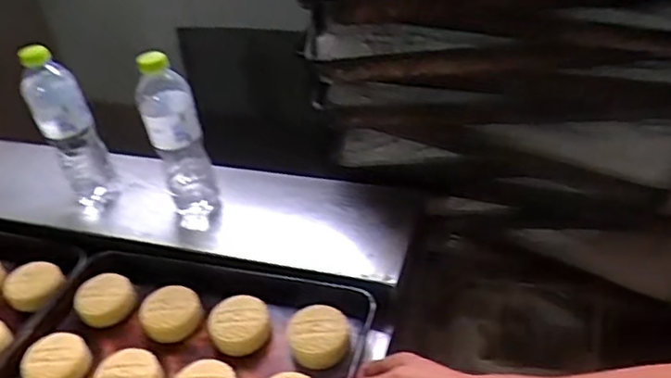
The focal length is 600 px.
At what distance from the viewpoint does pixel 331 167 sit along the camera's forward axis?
904mm

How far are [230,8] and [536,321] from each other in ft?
2.969

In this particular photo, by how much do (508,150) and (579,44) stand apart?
18.1cm

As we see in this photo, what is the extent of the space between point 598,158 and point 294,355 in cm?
53.4

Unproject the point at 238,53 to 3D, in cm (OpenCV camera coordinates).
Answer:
(-22.1, -31.0, 136.2)

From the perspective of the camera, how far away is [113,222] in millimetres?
834

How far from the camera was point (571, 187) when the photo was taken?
90.7cm

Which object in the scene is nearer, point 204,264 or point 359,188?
point 204,264

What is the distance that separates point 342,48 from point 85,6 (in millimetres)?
890

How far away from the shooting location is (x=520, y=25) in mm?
771

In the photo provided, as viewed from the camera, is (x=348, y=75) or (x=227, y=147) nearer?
(x=348, y=75)

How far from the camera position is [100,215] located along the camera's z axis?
841mm

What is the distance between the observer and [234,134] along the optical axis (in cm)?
163.5

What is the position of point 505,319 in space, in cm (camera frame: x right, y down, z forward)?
(36.7, 28.1, 129.0)

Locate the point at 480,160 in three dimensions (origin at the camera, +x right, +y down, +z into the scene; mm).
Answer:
(217, -42, 893)

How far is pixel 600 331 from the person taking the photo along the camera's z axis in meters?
1.187

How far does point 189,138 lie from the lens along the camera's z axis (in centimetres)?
72.4

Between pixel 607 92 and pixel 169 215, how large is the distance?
62.7 cm

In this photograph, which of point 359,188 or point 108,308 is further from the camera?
point 359,188

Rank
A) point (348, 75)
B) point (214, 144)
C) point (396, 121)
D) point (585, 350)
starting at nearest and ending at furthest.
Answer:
point (348, 75)
point (396, 121)
point (585, 350)
point (214, 144)

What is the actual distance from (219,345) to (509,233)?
20.49 inches

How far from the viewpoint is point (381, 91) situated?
90.6 cm

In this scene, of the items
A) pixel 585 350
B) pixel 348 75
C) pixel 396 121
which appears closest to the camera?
pixel 348 75
